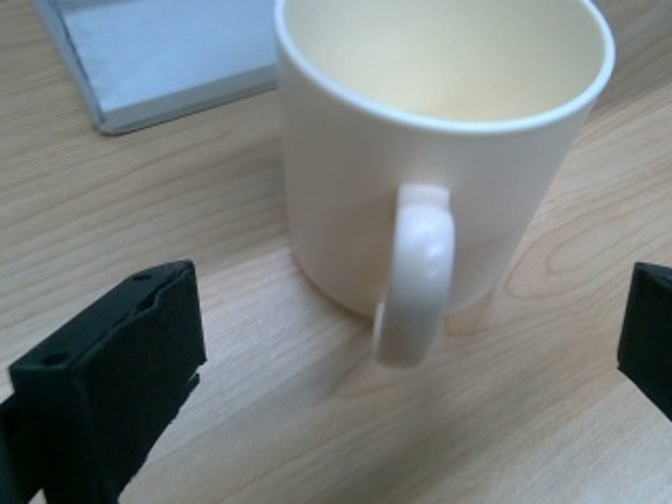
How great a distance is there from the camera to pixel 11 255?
175 millimetres

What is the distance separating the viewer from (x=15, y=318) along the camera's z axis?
0.162 metres

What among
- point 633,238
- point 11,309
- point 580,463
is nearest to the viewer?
point 580,463

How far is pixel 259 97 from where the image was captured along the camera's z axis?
0.227 metres

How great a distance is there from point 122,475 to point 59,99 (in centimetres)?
21.0

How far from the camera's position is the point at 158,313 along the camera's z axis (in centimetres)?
7.8

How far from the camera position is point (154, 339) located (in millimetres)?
77

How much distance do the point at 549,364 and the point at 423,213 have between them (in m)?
0.096

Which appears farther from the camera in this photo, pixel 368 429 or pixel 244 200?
pixel 244 200

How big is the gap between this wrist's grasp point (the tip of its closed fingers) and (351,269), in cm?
3.0

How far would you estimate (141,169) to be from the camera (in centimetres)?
20.0

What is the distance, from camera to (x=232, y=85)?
0.709ft

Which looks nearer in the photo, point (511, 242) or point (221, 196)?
point (511, 242)

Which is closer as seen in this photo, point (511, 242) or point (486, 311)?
point (511, 242)

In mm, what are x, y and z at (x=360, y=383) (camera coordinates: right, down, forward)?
(8, 44, 151)

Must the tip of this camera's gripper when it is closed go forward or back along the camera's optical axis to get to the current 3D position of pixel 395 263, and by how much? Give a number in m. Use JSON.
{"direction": "back", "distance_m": 0.022}

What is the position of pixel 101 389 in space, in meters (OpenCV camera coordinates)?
(-0.033, 0.019, 0.065)

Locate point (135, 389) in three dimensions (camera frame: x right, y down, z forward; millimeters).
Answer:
(-31, 21, 72)

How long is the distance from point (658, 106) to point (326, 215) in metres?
0.216

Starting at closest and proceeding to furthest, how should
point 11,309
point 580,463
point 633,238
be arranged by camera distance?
point 580,463, point 11,309, point 633,238

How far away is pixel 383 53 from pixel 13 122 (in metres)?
0.170

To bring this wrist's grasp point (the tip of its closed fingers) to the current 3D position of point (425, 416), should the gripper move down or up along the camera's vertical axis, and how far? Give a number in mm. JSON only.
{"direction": "down", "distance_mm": 46}

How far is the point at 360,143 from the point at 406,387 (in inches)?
3.42

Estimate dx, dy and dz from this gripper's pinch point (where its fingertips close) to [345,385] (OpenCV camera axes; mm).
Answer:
(-13, 36, 38)

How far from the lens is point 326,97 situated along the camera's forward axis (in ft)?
0.321

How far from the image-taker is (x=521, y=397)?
5.85 inches
